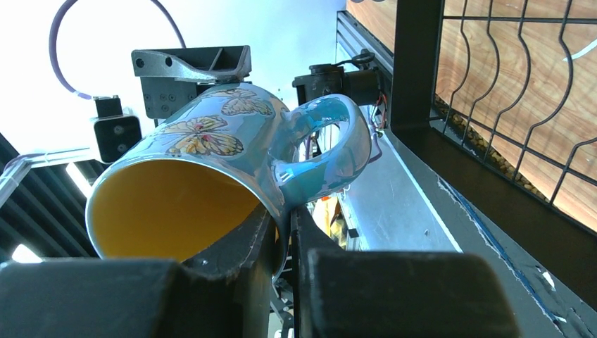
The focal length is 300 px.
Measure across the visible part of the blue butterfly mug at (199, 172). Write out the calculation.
True size ≈ 9.3 cm
Edges: (113, 163), (339, 189)
Size in the image = √((339 − 113)² + (189 − 163)²) = 227 px
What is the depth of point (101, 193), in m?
0.124
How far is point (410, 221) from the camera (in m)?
0.512
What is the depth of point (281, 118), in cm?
16.7
